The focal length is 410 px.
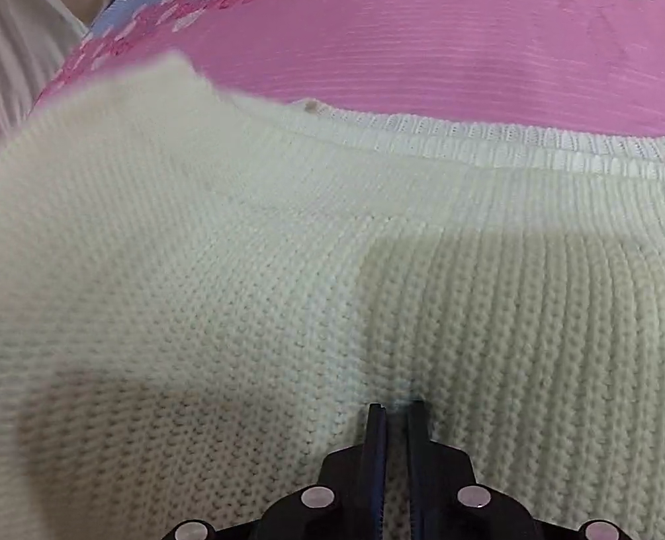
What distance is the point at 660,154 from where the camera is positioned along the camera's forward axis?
5.18 inches

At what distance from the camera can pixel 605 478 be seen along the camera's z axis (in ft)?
0.237

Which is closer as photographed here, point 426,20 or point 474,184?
point 474,184

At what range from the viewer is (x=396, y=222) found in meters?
0.146

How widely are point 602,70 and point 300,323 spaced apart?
0.201m

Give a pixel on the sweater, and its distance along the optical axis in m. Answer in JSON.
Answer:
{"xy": [532, 303], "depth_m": 0.104}

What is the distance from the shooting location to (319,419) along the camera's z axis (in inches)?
4.42

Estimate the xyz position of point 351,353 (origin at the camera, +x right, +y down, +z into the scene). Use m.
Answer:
(0.005, 0.025, 0.119)

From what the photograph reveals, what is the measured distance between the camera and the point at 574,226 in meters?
0.124

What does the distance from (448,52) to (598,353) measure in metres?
0.194

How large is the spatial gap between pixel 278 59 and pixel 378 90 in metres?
0.102

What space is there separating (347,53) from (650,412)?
25.6 centimetres

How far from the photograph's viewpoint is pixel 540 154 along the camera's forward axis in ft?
0.507

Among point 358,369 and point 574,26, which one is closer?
point 358,369

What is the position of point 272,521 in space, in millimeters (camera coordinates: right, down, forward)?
(-12, 44, 62)

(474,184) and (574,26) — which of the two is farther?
(574,26)

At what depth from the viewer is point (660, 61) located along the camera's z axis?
5.98 inches

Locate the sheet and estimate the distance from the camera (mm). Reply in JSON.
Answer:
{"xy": [532, 38], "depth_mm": 190}

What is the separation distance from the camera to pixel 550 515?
0.242ft
